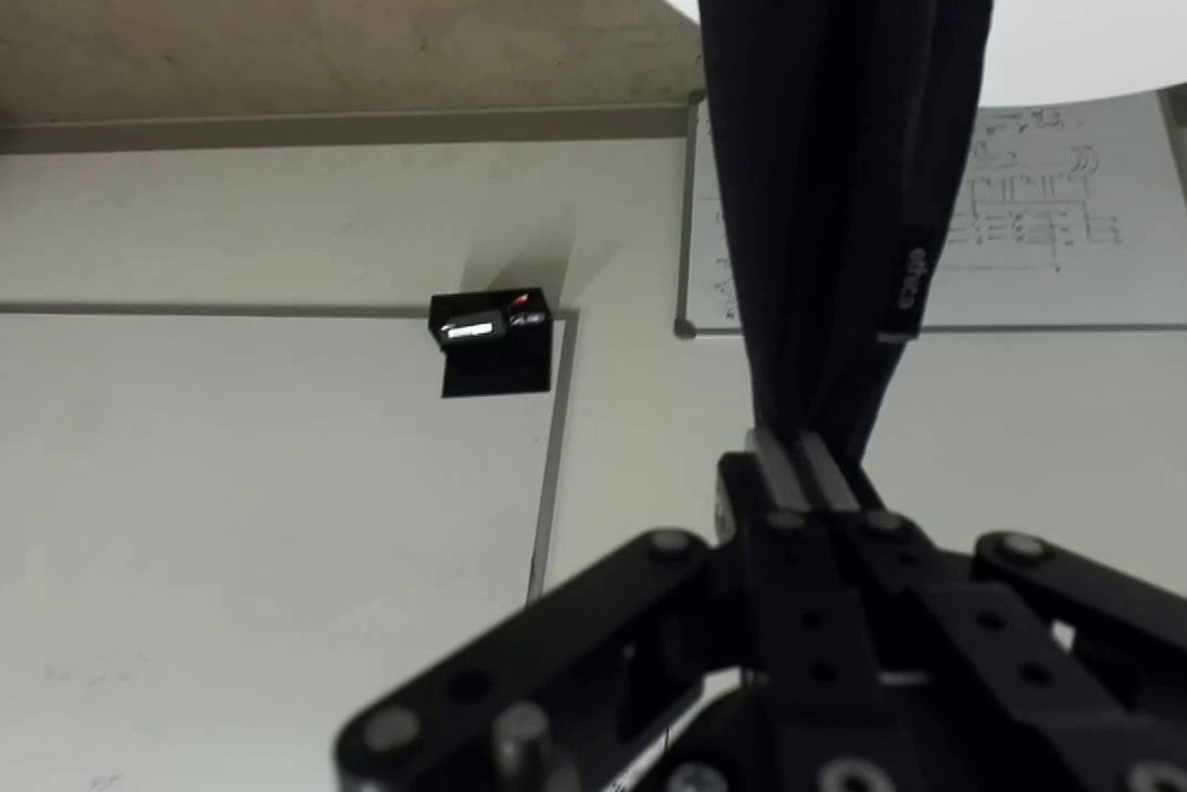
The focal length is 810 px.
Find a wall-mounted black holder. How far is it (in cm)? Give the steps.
Location: (497, 343)
Edge pixels: (439, 346), (551, 339)
Size in the image = √((551 − 439)² + (346 − 339)²) = 112 px
Physical size ≈ 19.7 cm
Depth = focal length × physical size ÷ size in the image = 810 × 19.7 ÷ 112 = 142.5 cm
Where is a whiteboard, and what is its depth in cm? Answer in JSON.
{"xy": [197, 547], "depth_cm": 140.3}
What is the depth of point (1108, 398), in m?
1.263
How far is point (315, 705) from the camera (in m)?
1.234
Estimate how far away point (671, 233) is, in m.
1.575
